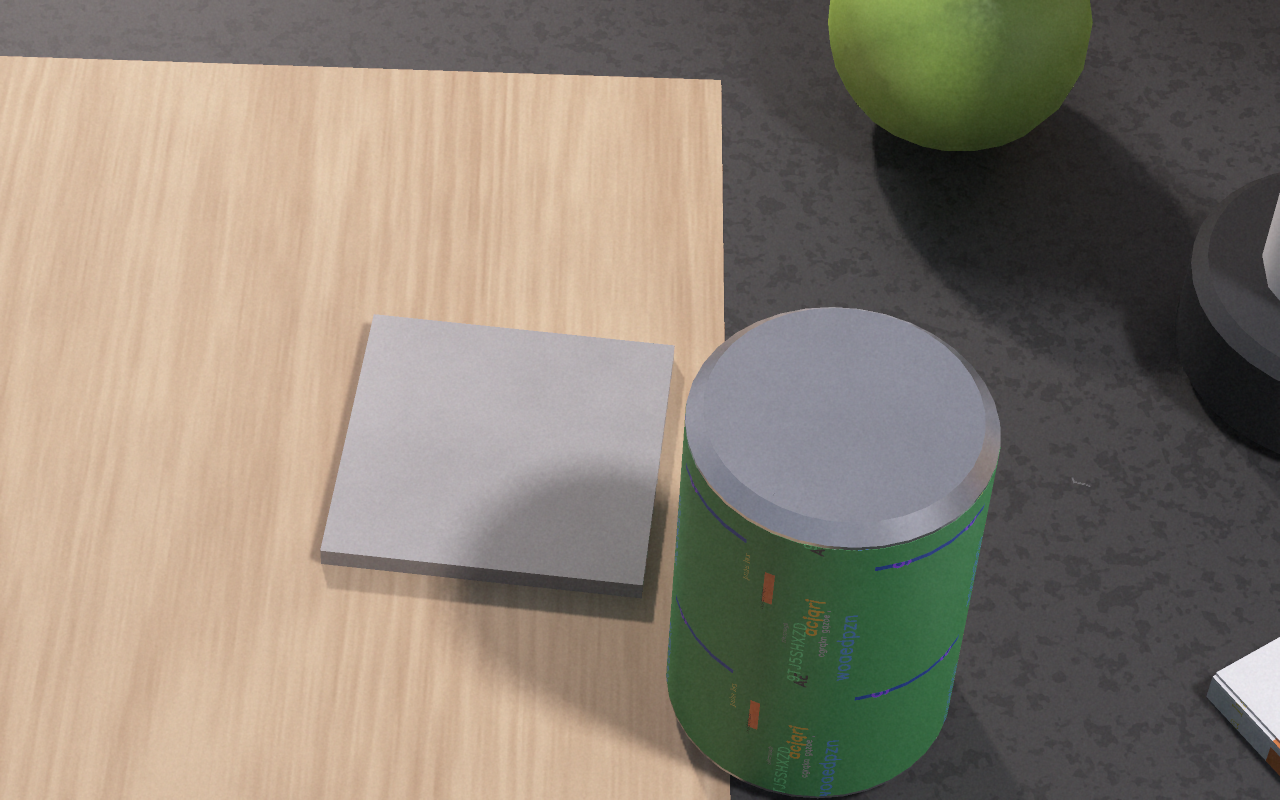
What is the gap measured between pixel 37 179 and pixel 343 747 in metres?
0.227

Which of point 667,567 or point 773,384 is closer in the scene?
point 773,384

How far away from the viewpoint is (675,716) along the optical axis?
30.14 inches

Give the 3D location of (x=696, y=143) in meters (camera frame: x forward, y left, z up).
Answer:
(0.905, -0.017, 0.078)

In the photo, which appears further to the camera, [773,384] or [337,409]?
[337,409]

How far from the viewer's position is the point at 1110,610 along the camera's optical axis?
79.4 centimetres

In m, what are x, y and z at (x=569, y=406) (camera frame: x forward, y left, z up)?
(0.826, 0.020, -0.002)

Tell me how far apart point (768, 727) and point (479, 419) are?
143 mm

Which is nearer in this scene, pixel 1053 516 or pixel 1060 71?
pixel 1053 516

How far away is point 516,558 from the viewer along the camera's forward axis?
790 mm

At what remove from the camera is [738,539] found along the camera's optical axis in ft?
2.236

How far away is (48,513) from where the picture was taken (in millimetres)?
802

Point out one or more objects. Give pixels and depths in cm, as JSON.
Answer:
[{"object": "can", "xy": [826, 547], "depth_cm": 66.9}]

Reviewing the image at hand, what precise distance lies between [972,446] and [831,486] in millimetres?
36

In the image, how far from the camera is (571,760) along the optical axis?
2.478 feet

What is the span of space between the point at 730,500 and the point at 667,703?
0.109m

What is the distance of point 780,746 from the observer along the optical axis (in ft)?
2.398

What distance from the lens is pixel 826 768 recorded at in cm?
73.6
